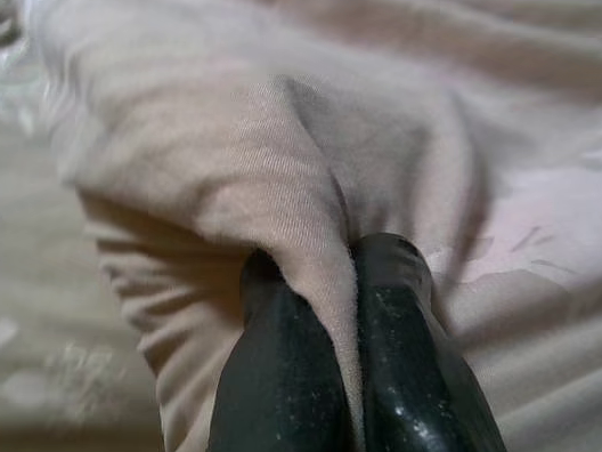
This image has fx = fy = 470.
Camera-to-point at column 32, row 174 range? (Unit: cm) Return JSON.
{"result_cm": 31.9}
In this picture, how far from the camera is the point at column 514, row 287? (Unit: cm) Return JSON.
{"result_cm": 11.2}
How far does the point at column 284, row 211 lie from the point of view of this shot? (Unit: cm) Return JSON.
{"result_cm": 7.3}
